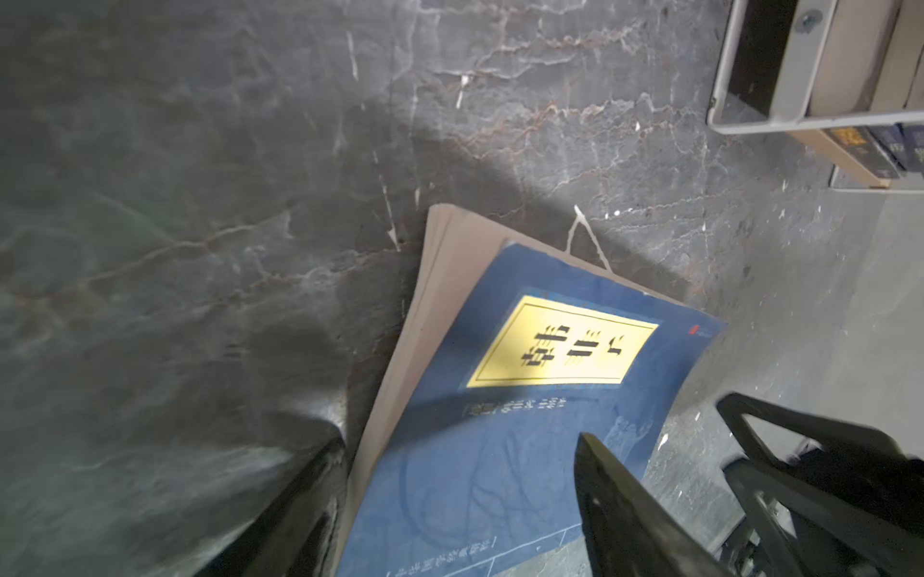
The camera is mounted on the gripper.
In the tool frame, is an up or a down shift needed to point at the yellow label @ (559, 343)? up
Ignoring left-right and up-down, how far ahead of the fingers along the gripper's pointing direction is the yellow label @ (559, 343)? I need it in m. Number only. 0.021
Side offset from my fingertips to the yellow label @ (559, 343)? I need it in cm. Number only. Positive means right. 3.3
